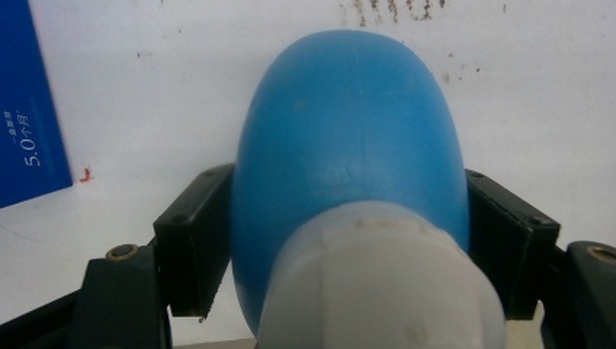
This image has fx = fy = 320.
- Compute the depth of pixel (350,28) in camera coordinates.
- It's 209 mm away.
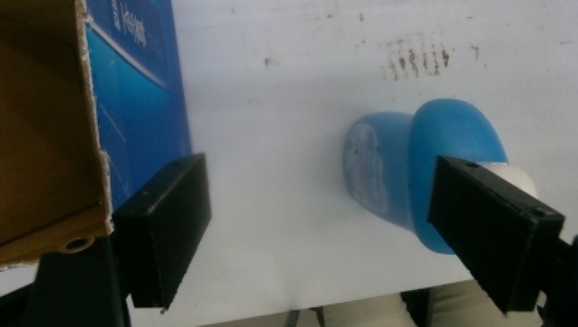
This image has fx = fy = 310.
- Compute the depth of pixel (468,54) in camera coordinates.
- It's 314 mm away.
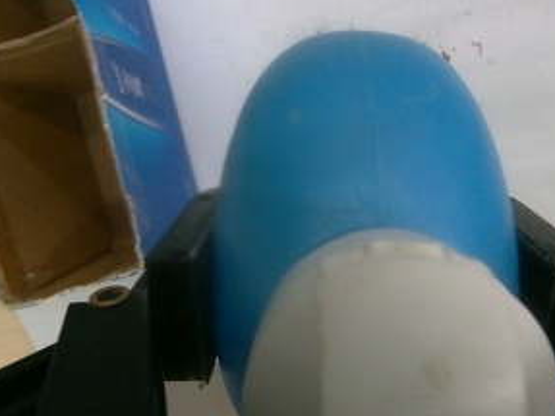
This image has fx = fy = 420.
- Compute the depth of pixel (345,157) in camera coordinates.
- It's 72 mm away.
